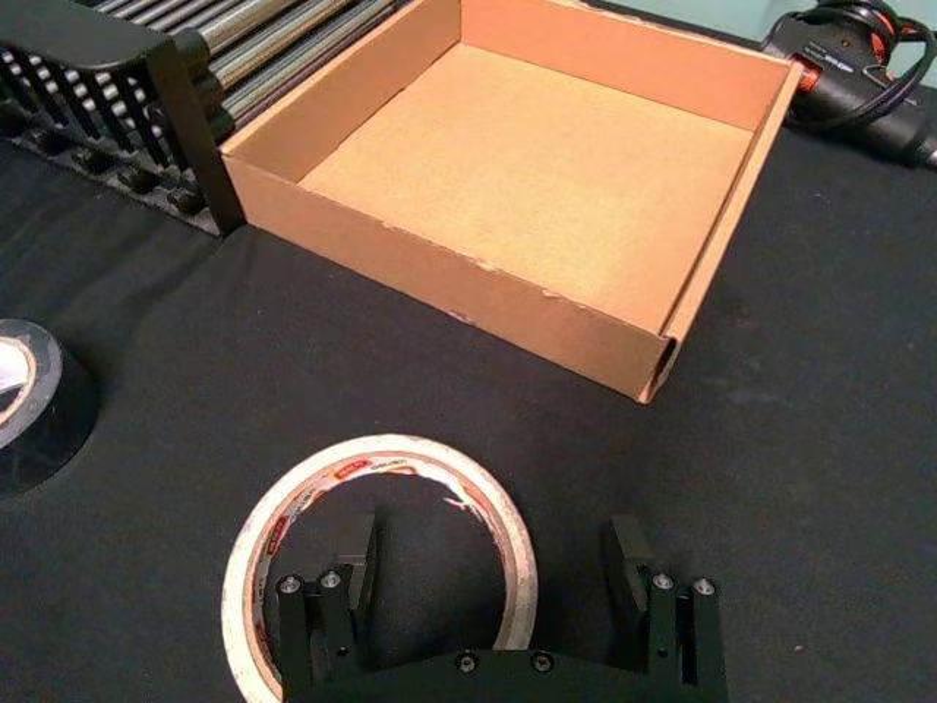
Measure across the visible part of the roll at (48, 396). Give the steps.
True size ≈ 5.1 cm
Edges: (48, 331), (48, 478)
Size in pixels = 478 - 331 = 147 px
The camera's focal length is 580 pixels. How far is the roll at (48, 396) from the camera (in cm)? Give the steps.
Depth = focal length * true size / size in pixels = 580 * 5.1 / 147 = 20.1 cm
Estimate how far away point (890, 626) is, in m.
0.171
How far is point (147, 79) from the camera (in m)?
0.202
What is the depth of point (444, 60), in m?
0.351
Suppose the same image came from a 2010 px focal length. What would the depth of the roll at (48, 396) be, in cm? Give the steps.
Depth = focal length * true size / size in pixels = 2010 * 5.1 / 147 = 69.7 cm
